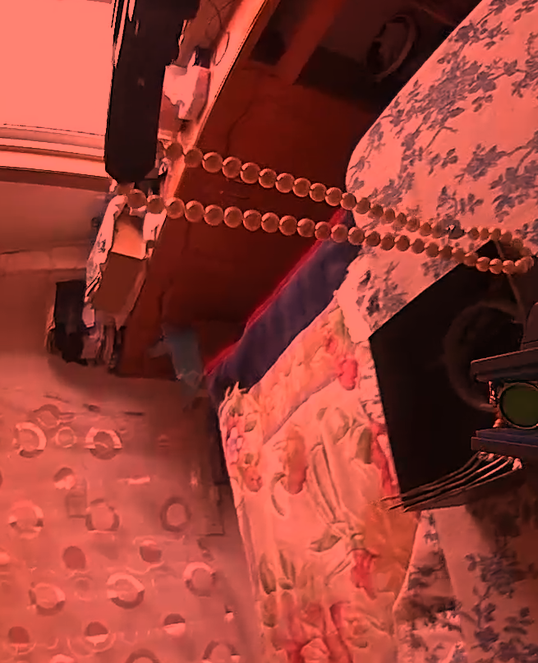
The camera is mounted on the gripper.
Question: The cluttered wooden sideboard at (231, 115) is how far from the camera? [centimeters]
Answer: 137 centimetres

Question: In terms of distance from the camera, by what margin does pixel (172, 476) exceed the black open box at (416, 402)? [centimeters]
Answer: 175 centimetres

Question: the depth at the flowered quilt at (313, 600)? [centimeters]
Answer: 99 centimetres

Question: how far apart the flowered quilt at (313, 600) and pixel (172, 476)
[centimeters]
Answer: 121 centimetres

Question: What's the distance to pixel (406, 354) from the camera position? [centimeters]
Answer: 35 centimetres

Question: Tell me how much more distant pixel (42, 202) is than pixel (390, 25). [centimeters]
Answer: 47 centimetres

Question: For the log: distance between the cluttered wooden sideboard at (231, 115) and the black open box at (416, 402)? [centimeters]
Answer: 125 centimetres

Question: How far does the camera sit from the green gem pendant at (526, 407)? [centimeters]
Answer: 11 centimetres

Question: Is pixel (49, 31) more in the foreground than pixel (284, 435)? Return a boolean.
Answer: false

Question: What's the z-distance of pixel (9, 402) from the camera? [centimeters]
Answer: 199 centimetres

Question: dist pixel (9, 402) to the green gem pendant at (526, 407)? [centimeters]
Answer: 226 centimetres

